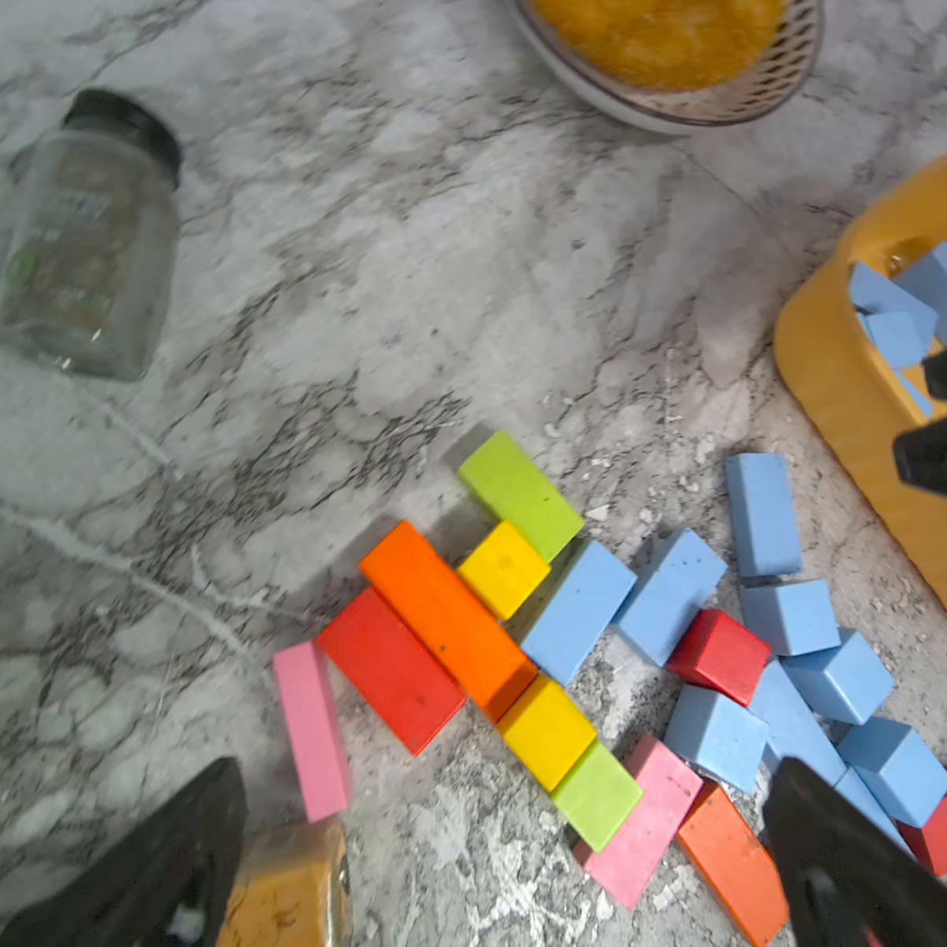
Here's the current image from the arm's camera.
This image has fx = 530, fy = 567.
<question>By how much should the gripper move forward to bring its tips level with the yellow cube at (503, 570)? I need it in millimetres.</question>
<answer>121</answer>
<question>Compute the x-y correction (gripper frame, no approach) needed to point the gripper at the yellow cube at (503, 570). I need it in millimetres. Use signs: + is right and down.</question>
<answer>(4, 44)</answer>
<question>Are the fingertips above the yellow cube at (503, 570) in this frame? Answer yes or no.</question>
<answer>No</answer>
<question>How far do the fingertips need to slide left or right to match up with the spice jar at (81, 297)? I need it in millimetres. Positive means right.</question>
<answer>-156</answer>
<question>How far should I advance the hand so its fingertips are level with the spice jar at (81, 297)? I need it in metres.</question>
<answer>0.145</answer>
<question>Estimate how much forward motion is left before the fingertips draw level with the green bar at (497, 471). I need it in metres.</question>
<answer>0.158</answer>
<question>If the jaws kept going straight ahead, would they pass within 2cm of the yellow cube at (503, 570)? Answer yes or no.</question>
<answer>No</answer>
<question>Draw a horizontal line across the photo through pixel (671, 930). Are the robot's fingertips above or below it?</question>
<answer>Above</answer>
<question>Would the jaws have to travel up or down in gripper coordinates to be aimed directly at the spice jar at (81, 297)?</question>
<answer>up</answer>
